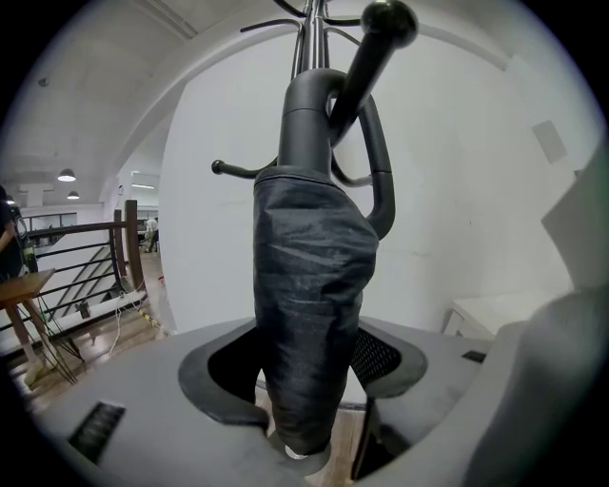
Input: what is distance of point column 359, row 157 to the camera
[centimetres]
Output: Estimated at 40.0 centimetres.
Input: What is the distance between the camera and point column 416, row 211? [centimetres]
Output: It's roughly 37.5 centimetres from the lens.
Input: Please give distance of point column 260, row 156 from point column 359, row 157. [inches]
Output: Best guess: 13.8 inches.
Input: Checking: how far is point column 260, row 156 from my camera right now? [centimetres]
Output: The camera is 47.6 centimetres from point column 260, row 156.
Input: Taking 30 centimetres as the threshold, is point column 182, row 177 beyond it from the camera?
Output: Yes
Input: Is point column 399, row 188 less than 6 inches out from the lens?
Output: No
